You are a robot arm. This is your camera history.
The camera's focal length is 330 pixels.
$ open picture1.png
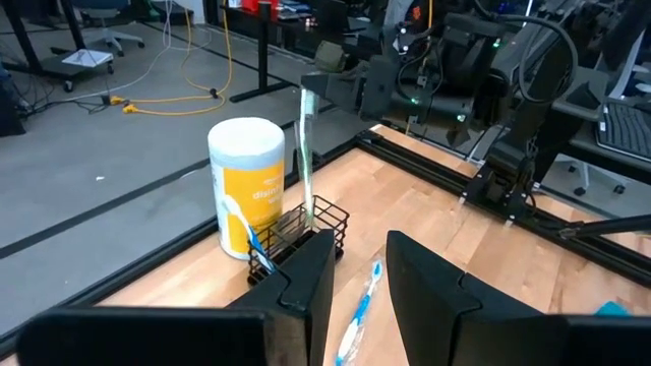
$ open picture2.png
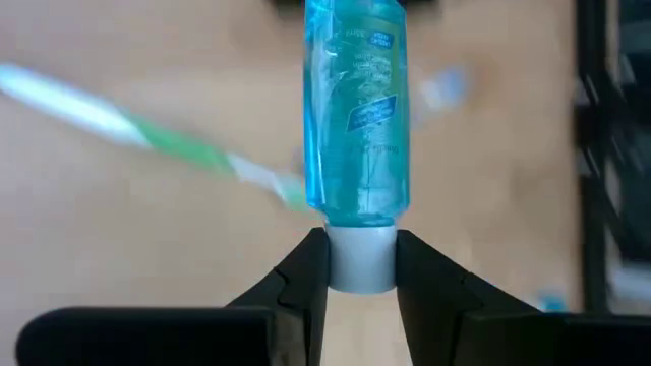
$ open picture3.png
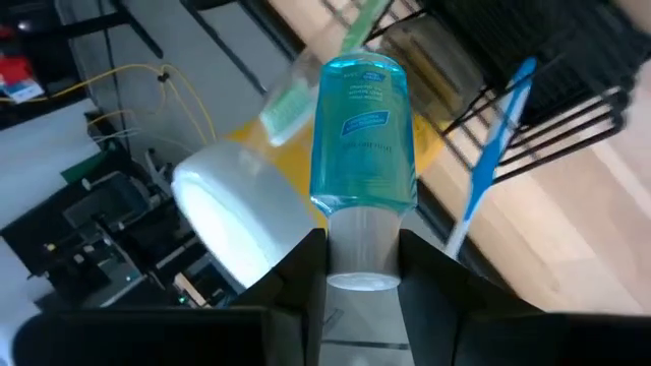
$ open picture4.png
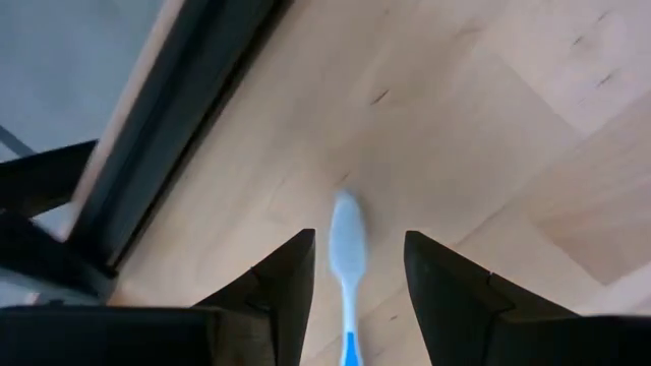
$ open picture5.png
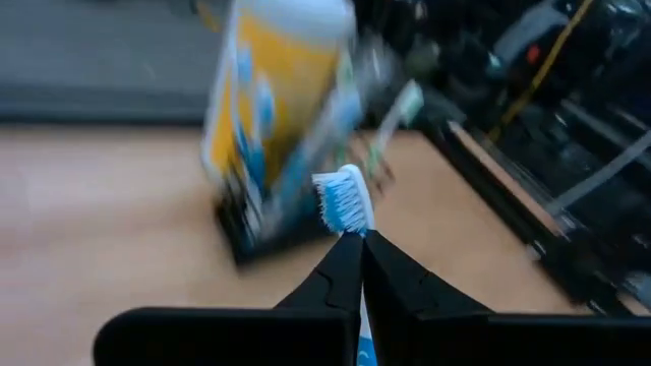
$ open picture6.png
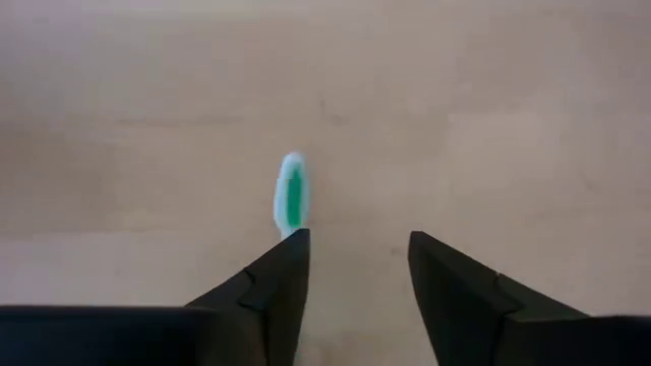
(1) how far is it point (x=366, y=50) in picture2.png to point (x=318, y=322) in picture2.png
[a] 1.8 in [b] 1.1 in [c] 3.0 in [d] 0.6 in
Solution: [c]
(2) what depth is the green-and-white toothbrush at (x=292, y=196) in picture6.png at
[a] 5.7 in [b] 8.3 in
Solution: [a]
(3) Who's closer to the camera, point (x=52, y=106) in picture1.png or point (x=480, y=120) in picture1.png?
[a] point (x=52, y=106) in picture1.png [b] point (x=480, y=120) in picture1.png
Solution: [b]
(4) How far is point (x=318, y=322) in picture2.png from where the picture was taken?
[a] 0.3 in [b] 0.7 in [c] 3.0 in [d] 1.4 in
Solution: [c]
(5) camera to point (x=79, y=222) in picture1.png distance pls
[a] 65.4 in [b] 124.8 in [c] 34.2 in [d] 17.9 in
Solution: [a]
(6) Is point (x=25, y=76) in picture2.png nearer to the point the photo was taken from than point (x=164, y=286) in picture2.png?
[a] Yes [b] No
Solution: [a]
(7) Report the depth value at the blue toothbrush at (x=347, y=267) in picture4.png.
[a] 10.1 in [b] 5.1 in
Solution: [b]
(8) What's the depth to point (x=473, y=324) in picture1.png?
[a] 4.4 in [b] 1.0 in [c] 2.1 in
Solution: [c]
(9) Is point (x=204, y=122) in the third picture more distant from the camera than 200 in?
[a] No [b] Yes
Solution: [a]
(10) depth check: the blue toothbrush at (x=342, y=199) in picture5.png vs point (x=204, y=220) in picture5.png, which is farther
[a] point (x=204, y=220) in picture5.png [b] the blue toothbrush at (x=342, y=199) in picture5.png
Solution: [a]
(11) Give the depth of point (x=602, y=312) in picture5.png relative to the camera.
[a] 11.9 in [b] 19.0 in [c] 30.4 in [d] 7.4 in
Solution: [b]
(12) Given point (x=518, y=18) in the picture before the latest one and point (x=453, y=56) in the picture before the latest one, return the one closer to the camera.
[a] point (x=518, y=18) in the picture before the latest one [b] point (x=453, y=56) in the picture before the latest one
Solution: [b]
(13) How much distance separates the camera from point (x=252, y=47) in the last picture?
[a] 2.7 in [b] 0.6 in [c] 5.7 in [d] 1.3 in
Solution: [c]
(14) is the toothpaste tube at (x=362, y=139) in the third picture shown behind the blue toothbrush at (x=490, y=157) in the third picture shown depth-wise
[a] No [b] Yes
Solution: [a]
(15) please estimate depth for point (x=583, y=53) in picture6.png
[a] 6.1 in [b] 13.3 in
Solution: [a]
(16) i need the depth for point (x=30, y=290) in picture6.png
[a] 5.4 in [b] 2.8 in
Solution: [a]
